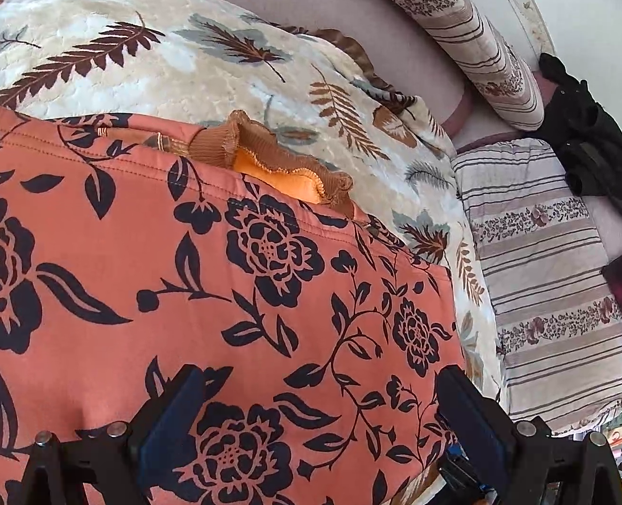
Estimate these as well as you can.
Using depth, how far is the spot at (277, 425) from the spot at (351, 443)? Report lengths in m. Answer: Approximately 0.058 m.
How much more distant than the spot at (290, 66) is the spot at (488, 265)? Report lengths in m. Answer: By about 0.235 m.
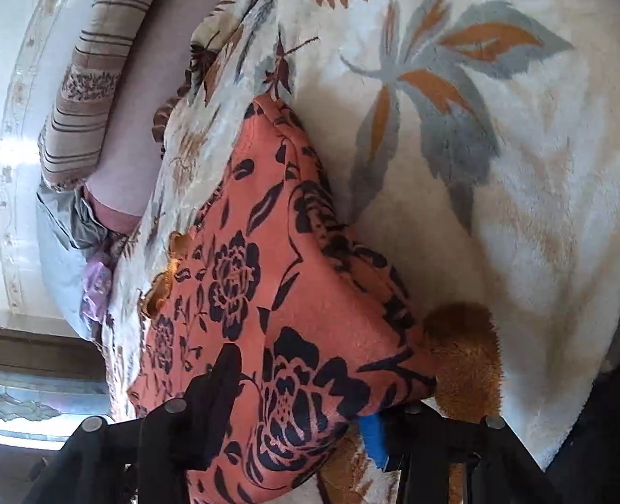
Using depth, how far is the spot at (202, 127) from the spot at (504, 382)? Report lengths in m. Answer: Approximately 0.451 m.
How much more distant than the spot at (504, 382) is the spot at (97, 246)? Report lengths in m. Answer: By about 0.580 m.
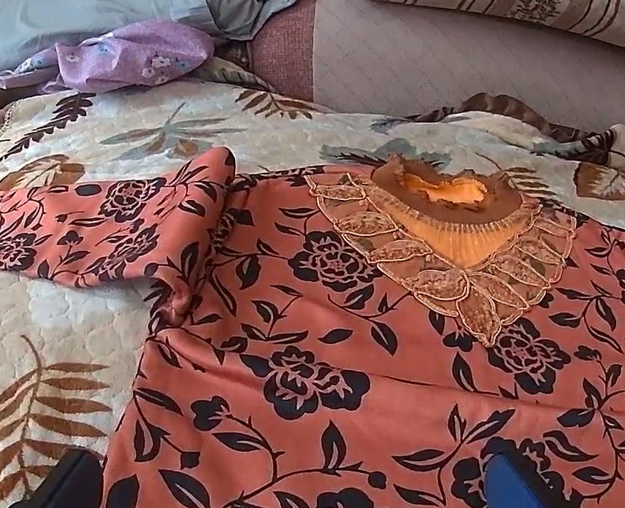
Using depth, how far is the spot at (347, 233) from the spot at (136, 405)? Report lengths in m. Answer: Approximately 0.224 m.
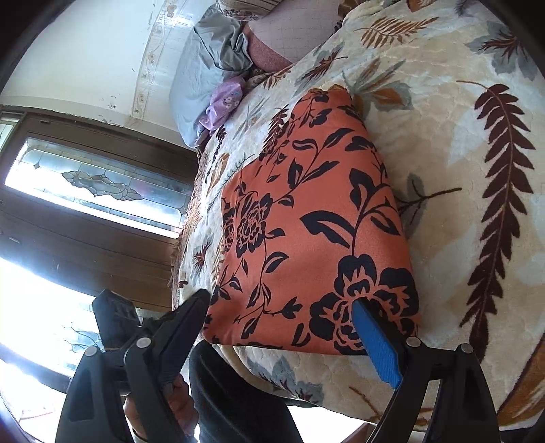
Using depth, how far is the spot at (100, 253) from the spot at (373, 370)? Report lengths in m. Answer: Approximately 1.138 m.
